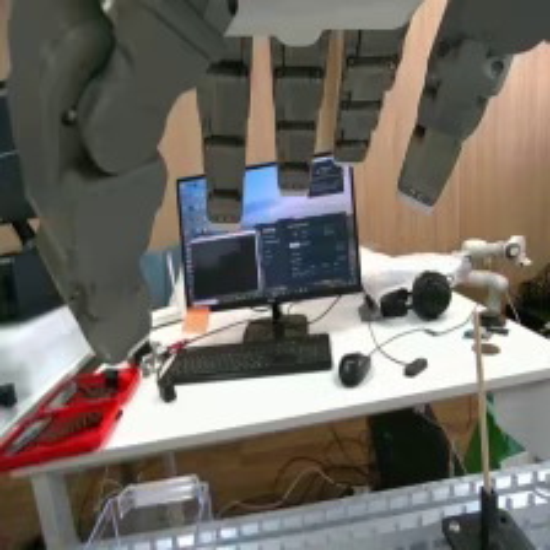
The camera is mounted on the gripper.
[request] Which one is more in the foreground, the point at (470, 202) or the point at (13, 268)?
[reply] the point at (13, 268)
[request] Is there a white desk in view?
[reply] yes
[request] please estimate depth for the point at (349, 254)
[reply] 0.98 m
